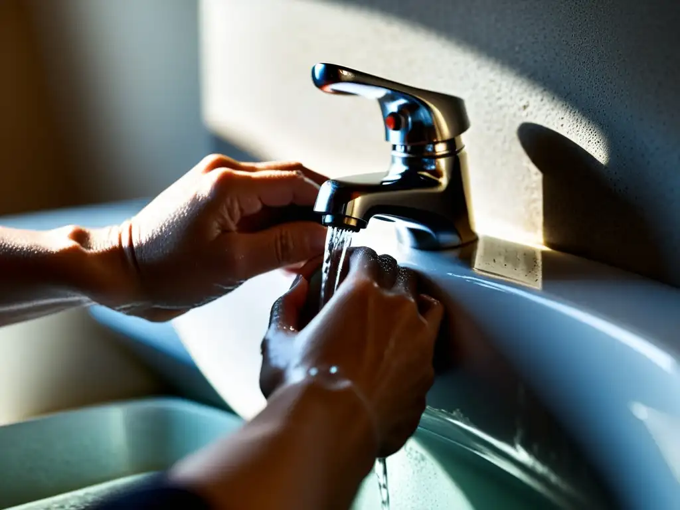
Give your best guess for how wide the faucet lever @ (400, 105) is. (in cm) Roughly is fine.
4 cm
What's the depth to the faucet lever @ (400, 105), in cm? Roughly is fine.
62 cm
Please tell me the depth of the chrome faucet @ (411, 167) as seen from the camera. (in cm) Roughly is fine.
64 cm
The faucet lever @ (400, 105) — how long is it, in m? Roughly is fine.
0.10 m
